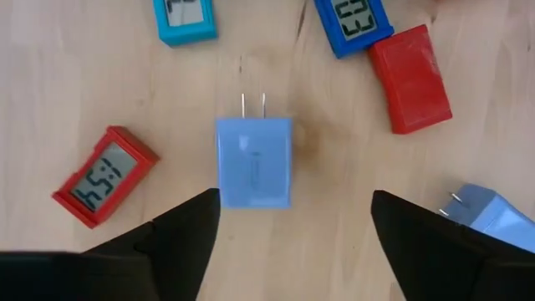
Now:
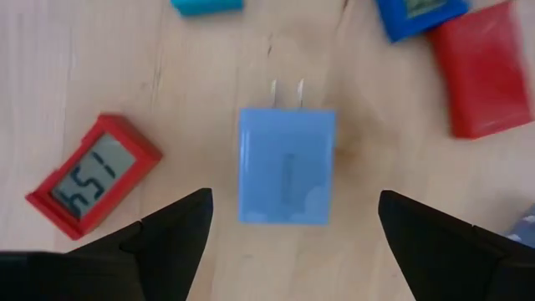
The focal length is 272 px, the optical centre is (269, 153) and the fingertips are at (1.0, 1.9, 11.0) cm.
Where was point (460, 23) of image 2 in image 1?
[389, 43]
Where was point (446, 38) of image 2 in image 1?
[380, 54]
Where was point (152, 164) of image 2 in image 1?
[151, 165]
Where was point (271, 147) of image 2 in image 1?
[241, 148]
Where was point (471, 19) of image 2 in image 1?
[396, 40]
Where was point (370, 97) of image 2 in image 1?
[323, 103]
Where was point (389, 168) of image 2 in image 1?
[343, 159]
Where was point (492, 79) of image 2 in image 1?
[418, 86]
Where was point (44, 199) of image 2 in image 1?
[66, 196]
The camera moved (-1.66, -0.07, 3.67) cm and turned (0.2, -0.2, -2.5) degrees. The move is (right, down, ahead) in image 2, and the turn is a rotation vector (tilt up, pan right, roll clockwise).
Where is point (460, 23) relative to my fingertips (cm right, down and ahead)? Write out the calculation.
In image 1: (389, 43)
Lens distortion: small
With the camera's turn undone = (389, 43) rotated by (-0.2, 0.2, 2.5) degrees = (395, 49)
Parallax in x = 395 − 460 = -65 px
Pixels from centre = 395 − 269 = 126 px
Depth = (focal length × move right − pixels from centre × move ahead) / parallax = (272 × (-1.66) − 126 × 3.67) / (-65) = (-451.52 − 462.42) / (-65) = -913.94 / (-65) = 14.1 cm
Right of the camera = (x − centre x) × depth / focal length = (460 − 269) × 14.1 / 272 = 9.9 cm
Down from the camera = (y − centre y) × depth / focal length = (23 − 153) × 14.1 / 272 = -6.7 cm
From the fingertips = (right, down, depth) − fingertips = (9.9, -6.7, 14.1) − (1.0, 1.9, 11.0) = (8.9, -8.6, 3.1) cm
If I closed now, would that point be between the fingertips? no
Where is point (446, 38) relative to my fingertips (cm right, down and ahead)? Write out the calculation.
In image 1: (380, 54)
Lens distortion: small
With the camera's turn undone = (380, 54) rotated by (-0.2, 0.2, 2.5) degrees = (385, 60)
Parallax in x = 385 − 446 = -61 px
Pixels from centre = 385 − 269 = 116 px
Depth = (focal length × move right − pixels from centre × move ahead) / parallax = (272 × (-1.66) − 116 × 3.67) / (-61) = (-451.52 − 425.72) / (-61) = -877.24 / (-61) = 14.4 cm
Right of the camera ≈ 9.5 cm
Down from the camera ≈ -6.2 cm
From the fingertips = (right, down, depth) − fingertips = (9.5, -6.2, 14.4) − (1.0, 1.9, 11.0) = (8.5, -8.1, 3.4) cm
If I closed now, would that point be between the fingertips? no
